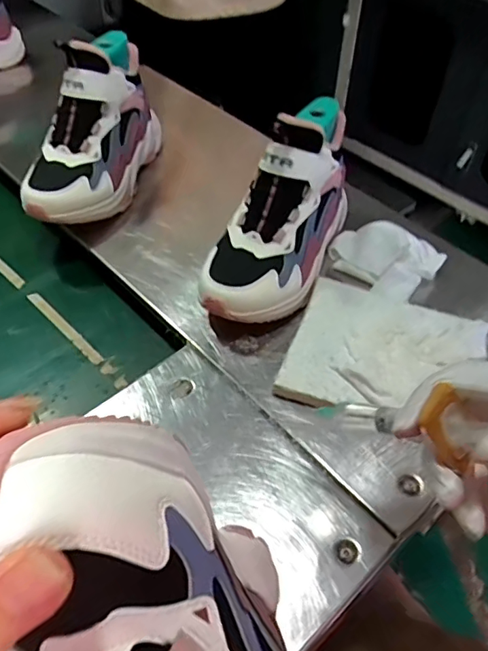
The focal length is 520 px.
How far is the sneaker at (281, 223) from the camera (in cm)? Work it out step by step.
Edges: (338, 102), (230, 321)
True size across the view ≈ 22.7 cm
Apparent size = sqrt((338 - 230)^2 + (321 - 102)^2) = 244 px
Depth = focal length * true size / apparent size = 520 * 22.7 / 244 = 48.4 cm
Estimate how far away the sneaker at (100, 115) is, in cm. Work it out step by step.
Edges: (122, 31), (73, 225)
True size across the view ≈ 21.7 cm
Apparent size = sqrt((122 - 73)^2 + (225 - 31)^2) = 200 px
Depth = focal length * true size / apparent size = 520 * 21.7 / 200 = 56.4 cm
